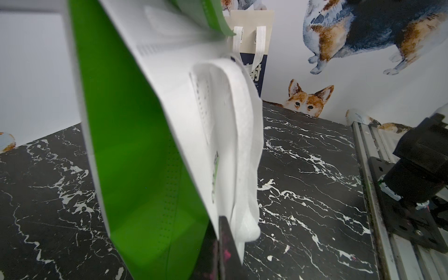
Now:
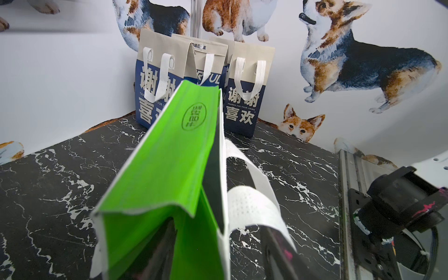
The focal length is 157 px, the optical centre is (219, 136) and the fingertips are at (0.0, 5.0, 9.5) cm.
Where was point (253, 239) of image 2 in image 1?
[267, 212]
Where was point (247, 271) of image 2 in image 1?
[263, 246]
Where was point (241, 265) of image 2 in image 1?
[256, 240]
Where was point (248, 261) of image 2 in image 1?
[264, 236]
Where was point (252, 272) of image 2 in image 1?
[270, 247]
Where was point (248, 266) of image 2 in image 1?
[264, 241]
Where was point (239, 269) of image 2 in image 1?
[253, 244]
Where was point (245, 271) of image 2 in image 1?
[261, 247]
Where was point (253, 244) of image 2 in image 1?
[268, 218]
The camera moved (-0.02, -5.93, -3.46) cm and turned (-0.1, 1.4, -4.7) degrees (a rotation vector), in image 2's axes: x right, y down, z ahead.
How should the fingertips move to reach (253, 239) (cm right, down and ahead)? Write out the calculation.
In image 1: (267, 212)
Lens distortion: small, but non-square pixels can throw off triangulation
Estimated depth ~ 31.2 cm
Right of the camera ~ 6.8 cm
Down from the camera ~ 19.1 cm
Offset = (right, down, depth) - fingertips = (6.8, 19.1, 31.2) - (0.0, 5.0, 9.5) = (6.8, 14.1, 21.7) cm
Between the fingers? no
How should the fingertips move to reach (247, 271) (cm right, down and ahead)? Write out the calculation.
In image 1: (263, 246)
Lens distortion: small, but non-square pixels can throw off triangulation
Estimated depth ~ 26.8 cm
Right of the camera ~ 4.8 cm
Down from the camera ~ 21.7 cm
Offset = (right, down, depth) - fingertips = (4.8, 21.7, 26.8) - (0.0, 5.0, 9.5) = (4.8, 16.7, 17.3) cm
Between the fingers? no
